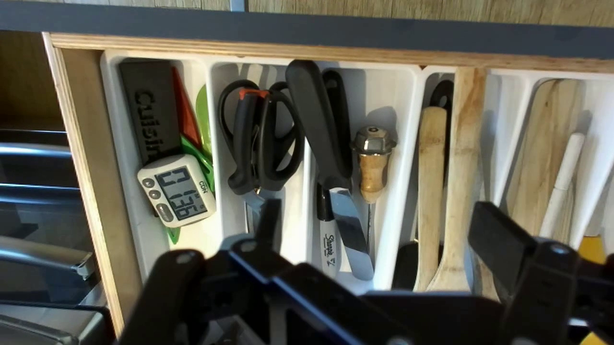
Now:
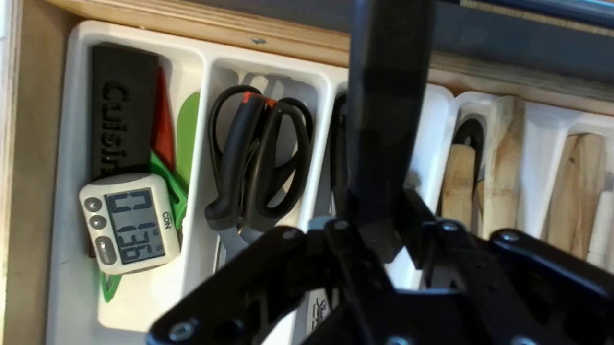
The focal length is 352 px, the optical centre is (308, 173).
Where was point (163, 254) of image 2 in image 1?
[205, 210]
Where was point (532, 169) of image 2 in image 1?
[503, 120]
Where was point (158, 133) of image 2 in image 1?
[183, 120]
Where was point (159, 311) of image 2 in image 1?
[212, 248]
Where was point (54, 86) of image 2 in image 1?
[100, 103]
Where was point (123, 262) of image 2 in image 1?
[178, 219]
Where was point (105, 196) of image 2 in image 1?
[155, 176]
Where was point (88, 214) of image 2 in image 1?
[147, 190]
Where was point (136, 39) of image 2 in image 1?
[149, 56]
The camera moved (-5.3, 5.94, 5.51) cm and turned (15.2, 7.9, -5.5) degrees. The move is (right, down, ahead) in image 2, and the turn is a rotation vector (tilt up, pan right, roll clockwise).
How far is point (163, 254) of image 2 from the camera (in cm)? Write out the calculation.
Same point in image 1: (205, 210)
Lens distortion: small
Without the rotation = (205, 210) rotated by (-15.2, -7.9, 5.5) degrees = (132, 300)
Parallax in y = 300 − 254 = 46 px
Pixels from centre = 300 − 173 = 127 px
Depth = (focal length × move down − pixels from centre × move ahead) / parallax = (352 × 5.94 − 127 × 5.51) / 46 = (2090.88 − 699.77) / 46 = 1391.11 / 46 = 30.2 cm
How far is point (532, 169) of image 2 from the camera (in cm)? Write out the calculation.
Same point in image 1: (503, 120)
Lens distortion: small
Without the rotation = (503, 120) rotated by (-15.2, -7.9, 5.5) degrees = (443, 230)
Parallax in x = 443 − 532 = -89 px
Pixels from centre = 443 − 308 = 135 px
Depth = (focal length × move right − pixels from centre × move ahead) / parallax = (352 × (-5.3) − 135 × 5.51) / (-89) = (-1865.6 − 743.85) / (-89) = -2609.45 / (-89) = 29.3 cm
